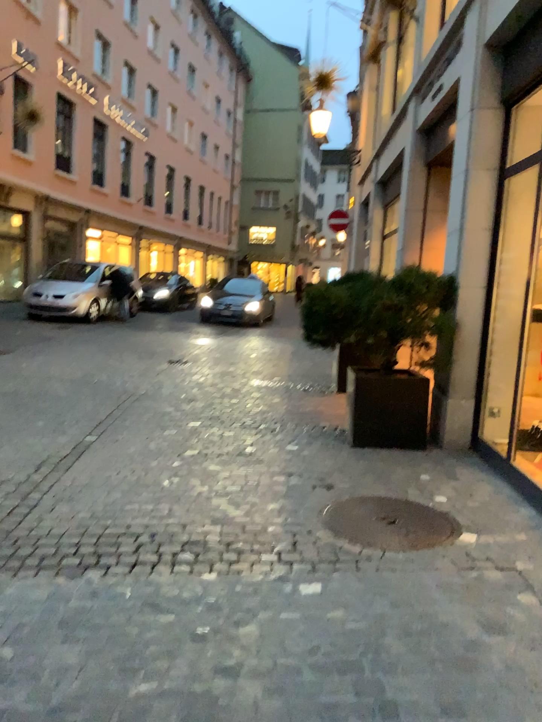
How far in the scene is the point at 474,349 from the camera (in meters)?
4.71

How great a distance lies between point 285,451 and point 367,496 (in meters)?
1.11

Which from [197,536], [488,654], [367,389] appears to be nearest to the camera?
[488,654]

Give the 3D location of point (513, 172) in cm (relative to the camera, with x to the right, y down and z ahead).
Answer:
(180, -134, 443)

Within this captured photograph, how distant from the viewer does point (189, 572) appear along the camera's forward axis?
2.69 m

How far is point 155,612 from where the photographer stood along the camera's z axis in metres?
2.35

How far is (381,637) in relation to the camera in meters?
2.24

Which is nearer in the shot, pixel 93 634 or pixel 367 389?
pixel 93 634

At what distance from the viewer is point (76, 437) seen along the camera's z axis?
191 inches

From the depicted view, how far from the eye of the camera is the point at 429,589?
8.60 ft

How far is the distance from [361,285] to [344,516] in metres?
2.04

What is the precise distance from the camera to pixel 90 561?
2.78 metres

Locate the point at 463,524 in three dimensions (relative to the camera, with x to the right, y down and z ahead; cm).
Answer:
(108, 96, 336)

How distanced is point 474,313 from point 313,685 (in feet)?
11.1

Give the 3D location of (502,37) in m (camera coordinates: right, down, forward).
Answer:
(1.61, -2.20, 4.16)

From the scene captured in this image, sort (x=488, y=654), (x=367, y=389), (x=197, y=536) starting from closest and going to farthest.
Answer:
(x=488, y=654), (x=197, y=536), (x=367, y=389)

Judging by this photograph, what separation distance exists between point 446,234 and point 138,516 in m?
3.16

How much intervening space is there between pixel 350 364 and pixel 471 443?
116cm

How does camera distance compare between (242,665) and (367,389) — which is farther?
(367,389)

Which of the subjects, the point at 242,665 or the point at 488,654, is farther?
the point at 488,654

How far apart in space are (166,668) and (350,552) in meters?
1.21

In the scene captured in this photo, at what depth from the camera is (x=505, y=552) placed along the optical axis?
9.86 ft

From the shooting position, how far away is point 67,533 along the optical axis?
3076 mm
